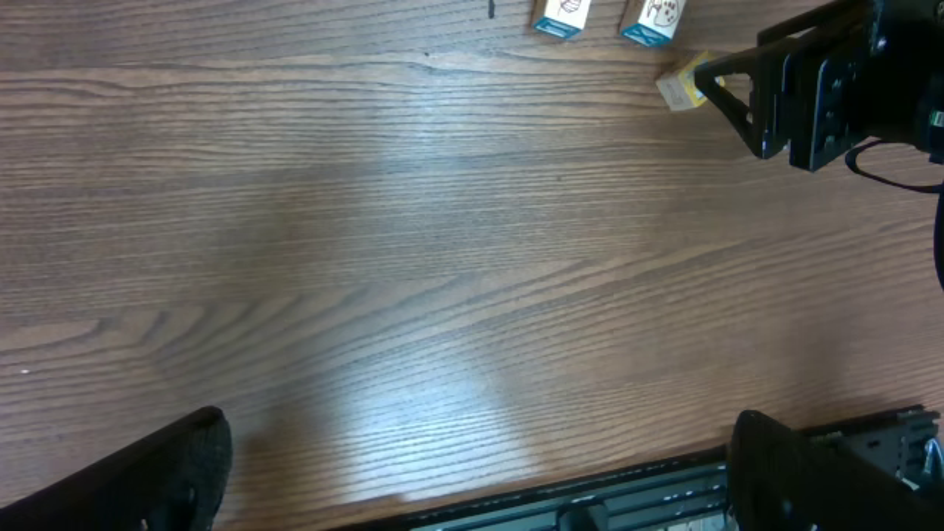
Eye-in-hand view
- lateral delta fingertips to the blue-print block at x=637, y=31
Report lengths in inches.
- It's 4.7 inches to the right.
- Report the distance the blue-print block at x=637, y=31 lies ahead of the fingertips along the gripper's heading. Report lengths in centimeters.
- Approximately 31.7 centimeters.
